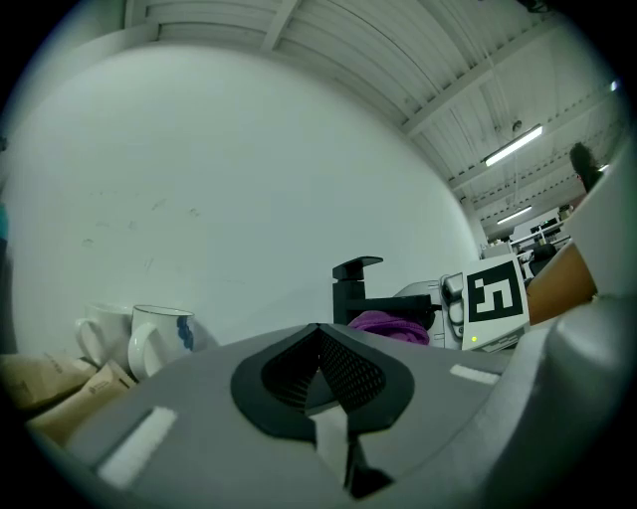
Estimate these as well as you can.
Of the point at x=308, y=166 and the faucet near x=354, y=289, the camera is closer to the faucet near x=354, y=289.
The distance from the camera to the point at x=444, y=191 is 144.3 centimeters.
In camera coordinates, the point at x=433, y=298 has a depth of 16.5 centimeters.
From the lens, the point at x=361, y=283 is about 24.5 centimeters away.
